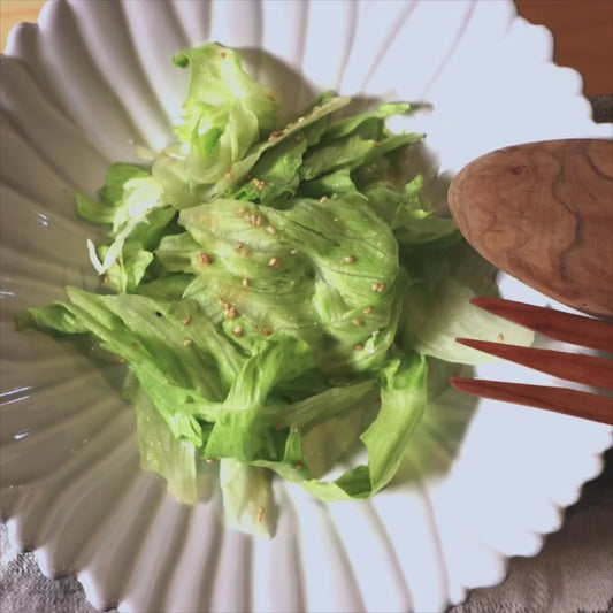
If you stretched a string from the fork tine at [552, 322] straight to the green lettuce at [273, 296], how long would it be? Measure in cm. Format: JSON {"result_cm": 9.4}
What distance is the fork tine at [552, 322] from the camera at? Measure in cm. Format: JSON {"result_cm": 33.4}
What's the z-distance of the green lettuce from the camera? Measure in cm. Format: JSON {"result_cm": 36.9}
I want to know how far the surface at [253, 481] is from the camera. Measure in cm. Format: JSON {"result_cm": 36.9}
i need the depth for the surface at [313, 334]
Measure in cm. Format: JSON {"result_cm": 37.3}
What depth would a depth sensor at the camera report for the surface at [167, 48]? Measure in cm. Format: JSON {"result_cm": 39.5}
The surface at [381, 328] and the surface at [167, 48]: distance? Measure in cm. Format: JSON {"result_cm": 12.9}
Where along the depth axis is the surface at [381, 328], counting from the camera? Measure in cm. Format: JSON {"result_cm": 36.9}
